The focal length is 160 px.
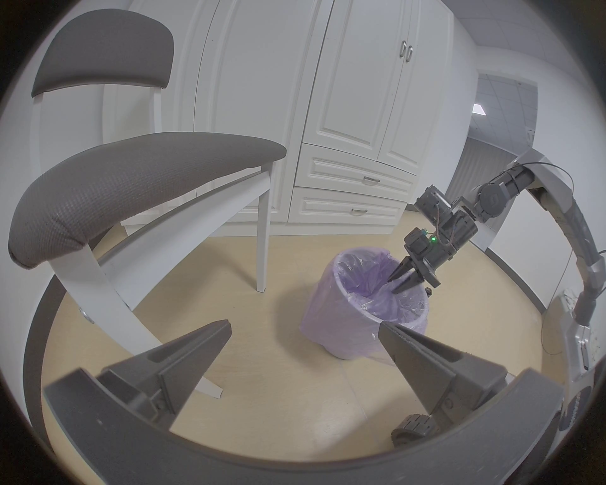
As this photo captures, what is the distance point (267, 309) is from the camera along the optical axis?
479mm

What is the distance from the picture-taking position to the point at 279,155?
269mm

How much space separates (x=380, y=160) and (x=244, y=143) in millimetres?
784

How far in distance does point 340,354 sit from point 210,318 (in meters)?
0.372

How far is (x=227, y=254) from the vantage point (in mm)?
645

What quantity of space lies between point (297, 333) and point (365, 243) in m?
0.686

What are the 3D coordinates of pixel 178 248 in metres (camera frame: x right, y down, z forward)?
(-0.101, 0.004, 0.114)

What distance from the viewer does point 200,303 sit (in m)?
0.439

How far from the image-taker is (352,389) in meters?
0.316

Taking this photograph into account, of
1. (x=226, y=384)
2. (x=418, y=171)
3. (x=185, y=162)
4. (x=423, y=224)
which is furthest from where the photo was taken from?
(x=423, y=224)

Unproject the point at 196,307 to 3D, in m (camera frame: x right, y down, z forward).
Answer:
(-0.323, 0.194, 0.423)

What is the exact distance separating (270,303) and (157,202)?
0.482 meters

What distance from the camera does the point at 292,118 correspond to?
1.687 feet

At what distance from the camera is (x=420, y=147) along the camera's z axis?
2.422 ft

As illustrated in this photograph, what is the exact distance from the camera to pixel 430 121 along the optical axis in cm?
64.1

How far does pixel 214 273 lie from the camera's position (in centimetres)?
54.7

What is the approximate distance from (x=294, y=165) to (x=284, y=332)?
0.604 meters

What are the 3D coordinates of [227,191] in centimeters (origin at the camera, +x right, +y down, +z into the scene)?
(-9.1, -6.3, 18.2)

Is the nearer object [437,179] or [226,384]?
[226,384]

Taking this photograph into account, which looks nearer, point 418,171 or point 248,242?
point 248,242

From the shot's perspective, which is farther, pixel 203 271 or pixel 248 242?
pixel 248 242

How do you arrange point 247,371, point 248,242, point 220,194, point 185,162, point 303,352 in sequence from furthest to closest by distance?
1. point 248,242
2. point 303,352
3. point 247,371
4. point 220,194
5. point 185,162

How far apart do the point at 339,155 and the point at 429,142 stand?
64.2 cm
